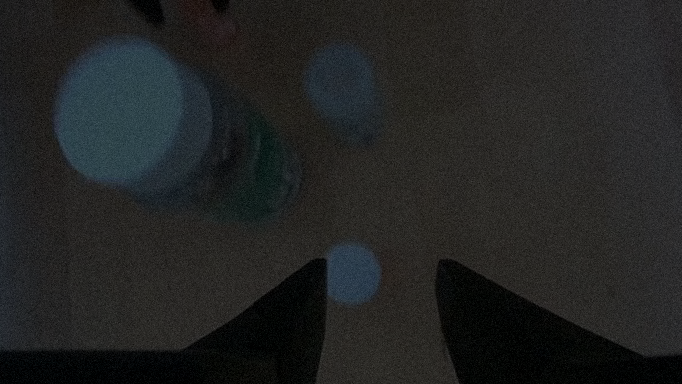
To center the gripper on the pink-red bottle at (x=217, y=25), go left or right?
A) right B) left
B
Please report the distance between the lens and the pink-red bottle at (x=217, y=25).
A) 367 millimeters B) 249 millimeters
B
